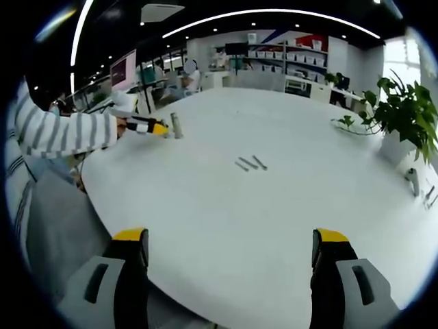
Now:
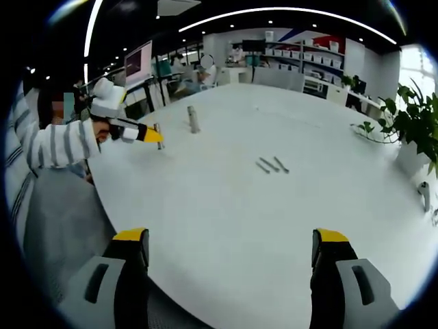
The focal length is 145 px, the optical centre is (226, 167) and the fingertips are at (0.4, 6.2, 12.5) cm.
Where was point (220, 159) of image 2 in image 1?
[203, 161]
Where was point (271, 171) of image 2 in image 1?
[250, 169]
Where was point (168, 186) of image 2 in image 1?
[155, 187]
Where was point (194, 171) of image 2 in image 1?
[178, 174]
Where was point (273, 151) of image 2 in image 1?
[253, 150]
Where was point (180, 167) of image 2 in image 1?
[166, 170]
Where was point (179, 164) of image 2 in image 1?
[165, 168]
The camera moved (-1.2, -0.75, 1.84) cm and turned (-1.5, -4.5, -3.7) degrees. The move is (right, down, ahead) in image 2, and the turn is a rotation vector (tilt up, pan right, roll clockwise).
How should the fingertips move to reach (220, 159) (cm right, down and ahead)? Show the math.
Same point in image 1: (203, 161)
Lens distortion: small
Without the rotation = (203, 161) rotated by (1.5, 4.5, 3.7) degrees = (215, 156)
Disparity in x = 215 - 220 = -5 px, too small to triangulate
Estimated depth ≈ 30.8 cm
Right of the camera = (x - centre x) · depth / focal length = (220 - 226) · 30.8 / 145 = -1.3 cm
Down from the camera = (y - centre y) · depth / focal length = (159 - 167) · 30.8 / 145 = -1.7 cm
Offset = (right, down, depth) - fingertips = (-1.3, -1.7, 30.8) - (0.4, 6.2, 12.5) = (-1.7, -7.9, 18.3) cm
If I closed now, would that point be between the fingertips? no
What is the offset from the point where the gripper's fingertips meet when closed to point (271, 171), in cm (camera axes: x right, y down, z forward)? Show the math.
Same point in image 1: (250, 169)
Lens distortion: small
Without the rotation = (250, 169) rotated by (1.5, 4.5, 3.7) degrees = (262, 167)
Disparity in x = 262 - 271 = -9 px, too small to triangulate
Estimated depth ≈ 27.1 cm
Right of the camera ≈ 8.7 cm
Down from the camera ≈ 0.9 cm
Offset = (right, down, depth) - fingertips = (8.7, 0.9, 27.1) - (0.4, 6.2, 12.5) = (8.3, -5.3, 14.6) cm
If I closed now, would that point be between the fingertips? no
